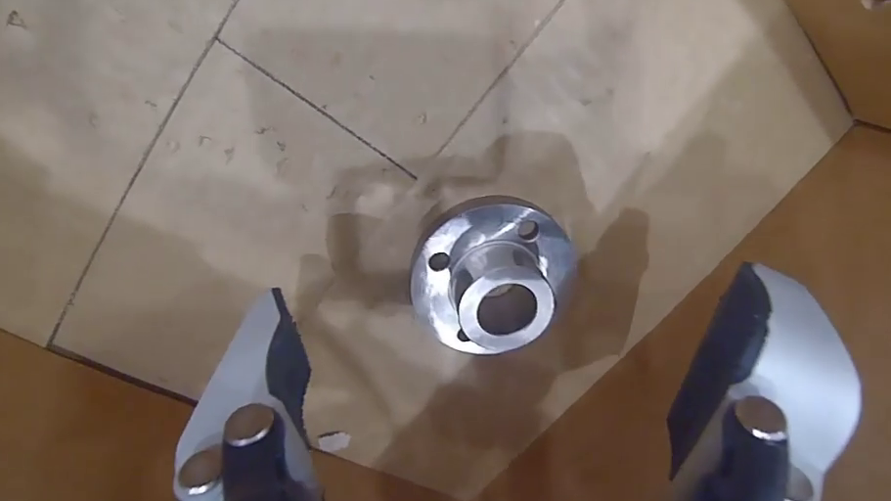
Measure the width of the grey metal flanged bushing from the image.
46 millimetres

